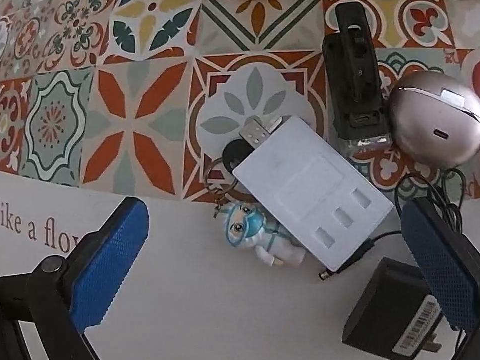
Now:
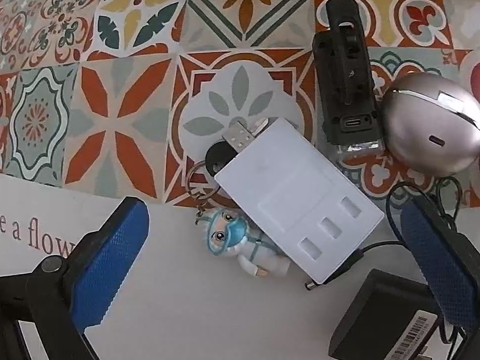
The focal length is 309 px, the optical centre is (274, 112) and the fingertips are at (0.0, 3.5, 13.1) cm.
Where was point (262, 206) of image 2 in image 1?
[278, 198]
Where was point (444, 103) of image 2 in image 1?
[448, 99]
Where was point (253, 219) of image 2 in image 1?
[269, 210]
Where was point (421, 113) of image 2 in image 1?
[426, 109]
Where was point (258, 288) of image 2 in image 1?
[273, 277]
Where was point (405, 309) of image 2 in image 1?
[415, 294]
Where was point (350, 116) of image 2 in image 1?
[359, 112]
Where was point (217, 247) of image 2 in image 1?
[235, 238]
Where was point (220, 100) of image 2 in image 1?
[236, 100]
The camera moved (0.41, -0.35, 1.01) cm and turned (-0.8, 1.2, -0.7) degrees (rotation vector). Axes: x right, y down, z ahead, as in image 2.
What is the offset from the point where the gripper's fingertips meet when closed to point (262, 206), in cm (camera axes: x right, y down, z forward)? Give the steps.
Same point in image 1: (278, 198)
Lens distortion: small
With the camera's turn undone = (278, 198) rotated by (0.8, -1.2, 0.7) degrees = (271, 193)
Parallax in y = 193 - 206 = -13 px
Pixels from centre = 193 - 112 = 81 px
Depth = (focal length * move down - pixels from centre * move ahead) / parallax = (309 * (-0.35) - 81 * 1.01) / (-13) = (-108.15 - 81.81) / (-13) = -189.96 / (-13) = 14.6 cm
Right of the camera ~ -0.6 cm
Down from the camera ~ 4.6 cm
From the fingertips = (right, down, depth) - fingertips = (-0.6, 4.6, 14.6) - (0.0, 3.5, 13.1) = (-0.6, 1.1, 1.5) cm
If I closed now, would that point be between the fingertips? maybe
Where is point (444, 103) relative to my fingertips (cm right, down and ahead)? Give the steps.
Same point in image 1: (448, 99)
Lens distortion: too large to triangulate
Estimated depth ~ 13.5 cm
Right of the camera ~ 8.3 cm
Down from the camera ~ -0.4 cm
From the fingertips = (right, down, depth) - fingertips = (8.3, -0.4, 13.5) - (0.0, 3.5, 13.1) = (8.3, -3.9, 0.4) cm
If I closed now, would that point be between the fingertips? no
